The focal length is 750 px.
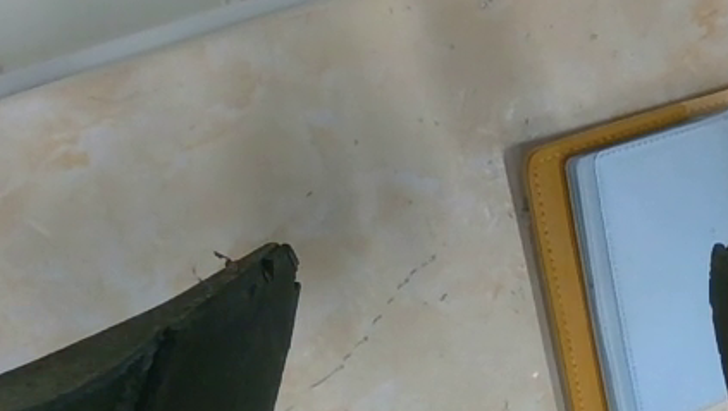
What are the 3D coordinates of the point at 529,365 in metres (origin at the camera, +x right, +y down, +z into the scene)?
(0.051, 0.049, 0.227)

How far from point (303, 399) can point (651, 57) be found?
0.469ft

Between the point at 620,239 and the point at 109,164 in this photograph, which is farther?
the point at 620,239

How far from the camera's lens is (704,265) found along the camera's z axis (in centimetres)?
22.0

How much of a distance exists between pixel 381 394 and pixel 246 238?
0.060 m

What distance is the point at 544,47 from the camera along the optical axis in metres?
0.208

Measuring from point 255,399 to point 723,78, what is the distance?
177mm

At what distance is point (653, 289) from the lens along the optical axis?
21.9 cm

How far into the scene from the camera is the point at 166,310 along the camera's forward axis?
4.54 inches

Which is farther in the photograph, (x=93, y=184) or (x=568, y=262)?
(x=568, y=262)

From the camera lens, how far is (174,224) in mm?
199

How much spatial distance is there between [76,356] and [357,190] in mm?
114

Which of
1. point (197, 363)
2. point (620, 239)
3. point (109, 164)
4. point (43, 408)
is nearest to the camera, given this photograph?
point (43, 408)

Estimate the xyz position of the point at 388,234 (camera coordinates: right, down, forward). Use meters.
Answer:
(0.007, 0.008, 0.210)

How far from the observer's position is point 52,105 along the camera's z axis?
188 millimetres

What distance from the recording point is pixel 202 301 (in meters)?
0.118

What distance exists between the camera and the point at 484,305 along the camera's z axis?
220 millimetres

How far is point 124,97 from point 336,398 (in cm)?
9.8

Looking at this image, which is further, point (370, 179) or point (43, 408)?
point (370, 179)

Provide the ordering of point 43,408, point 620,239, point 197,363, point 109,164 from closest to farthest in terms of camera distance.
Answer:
point 43,408, point 197,363, point 109,164, point 620,239

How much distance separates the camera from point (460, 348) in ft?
0.724

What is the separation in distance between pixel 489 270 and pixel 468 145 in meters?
0.038

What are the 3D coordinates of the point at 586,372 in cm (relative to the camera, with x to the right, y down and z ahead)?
(6.9, 5.2, 22.5)
